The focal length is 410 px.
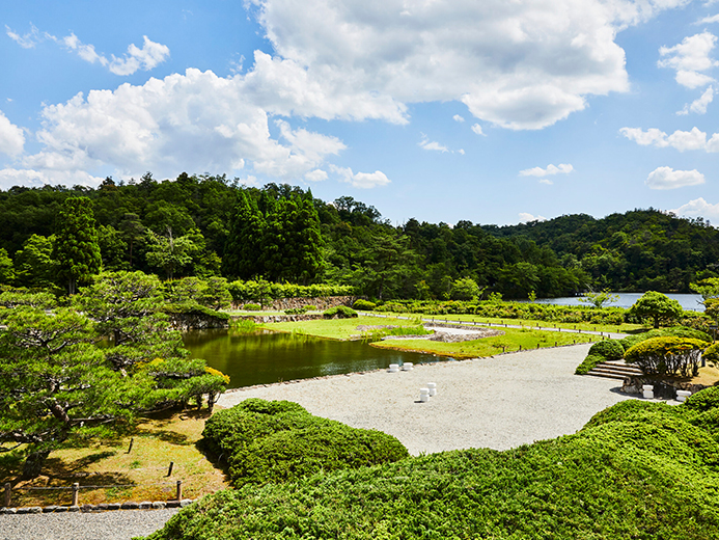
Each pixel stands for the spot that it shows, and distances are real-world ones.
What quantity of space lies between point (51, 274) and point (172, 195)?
3176 cm

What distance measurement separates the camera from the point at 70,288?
108ft

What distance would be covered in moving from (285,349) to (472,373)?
11.3m

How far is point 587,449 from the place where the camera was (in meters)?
4.55

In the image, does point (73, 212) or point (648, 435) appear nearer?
point (648, 435)

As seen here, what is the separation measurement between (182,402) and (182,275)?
137 feet

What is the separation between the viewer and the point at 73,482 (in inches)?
275

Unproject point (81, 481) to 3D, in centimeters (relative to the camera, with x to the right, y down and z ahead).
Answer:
(-481, 366, 705)

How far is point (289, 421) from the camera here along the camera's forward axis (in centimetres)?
743

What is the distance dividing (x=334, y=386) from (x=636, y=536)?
11.0m

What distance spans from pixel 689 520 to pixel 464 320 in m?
34.2

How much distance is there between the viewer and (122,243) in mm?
46790

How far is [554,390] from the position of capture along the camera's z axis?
1313 centimetres

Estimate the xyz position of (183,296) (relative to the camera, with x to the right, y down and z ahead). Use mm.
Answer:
(-14612, 2205, 33904)

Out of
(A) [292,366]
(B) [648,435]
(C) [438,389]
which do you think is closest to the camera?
(B) [648,435]

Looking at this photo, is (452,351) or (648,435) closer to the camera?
(648,435)

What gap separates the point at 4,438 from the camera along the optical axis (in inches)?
249

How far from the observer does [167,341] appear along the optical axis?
1025cm

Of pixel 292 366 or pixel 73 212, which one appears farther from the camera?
pixel 73 212

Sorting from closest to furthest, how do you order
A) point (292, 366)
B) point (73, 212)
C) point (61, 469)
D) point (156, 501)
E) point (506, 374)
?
point (156, 501)
point (61, 469)
point (506, 374)
point (292, 366)
point (73, 212)

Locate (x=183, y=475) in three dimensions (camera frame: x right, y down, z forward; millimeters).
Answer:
(-3133, 3637, 7267)

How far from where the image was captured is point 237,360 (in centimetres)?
1950

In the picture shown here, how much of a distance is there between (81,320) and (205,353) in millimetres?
15144
